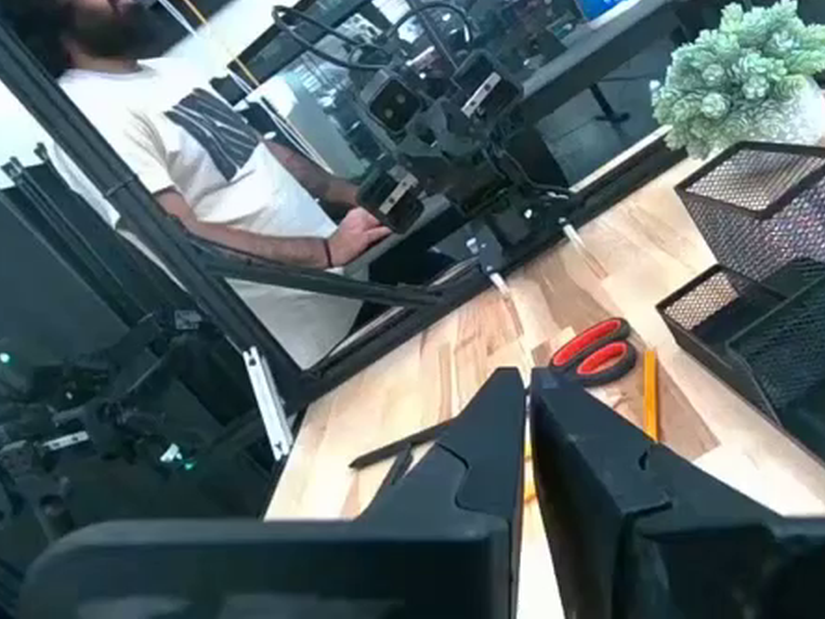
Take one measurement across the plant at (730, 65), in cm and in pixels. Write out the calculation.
Physical size ~ 10.7 cm
Endpoints: (702, 33), (779, 121)
Size in the image = sqrt((779 - 702)**2 + (121 - 33)**2) = 117 px
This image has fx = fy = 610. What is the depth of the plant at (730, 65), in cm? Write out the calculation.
Distance = focal length * physical size / size in the image = 610 * 10.7 / 117 = 55.8 cm
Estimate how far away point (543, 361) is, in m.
0.488
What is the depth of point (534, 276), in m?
0.642
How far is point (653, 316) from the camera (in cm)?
44.6
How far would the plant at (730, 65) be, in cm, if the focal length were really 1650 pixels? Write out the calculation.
Distance = focal length * physical size / size in the image = 1650 * 10.7 / 117 = 150.9 cm
